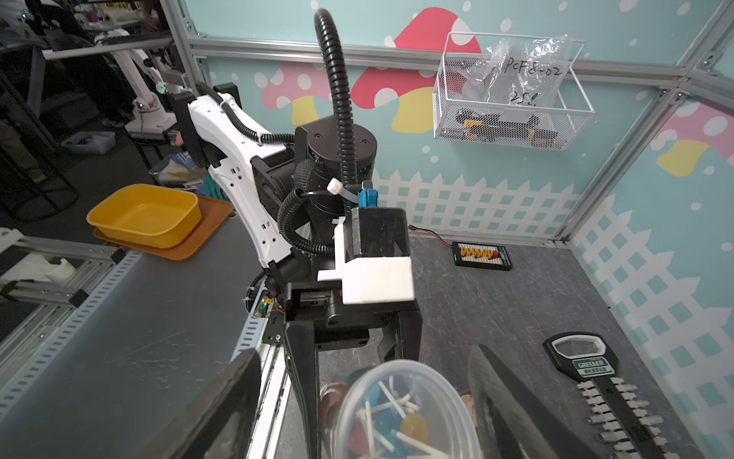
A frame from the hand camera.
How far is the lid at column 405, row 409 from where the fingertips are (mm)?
Close to 36 millimetres.
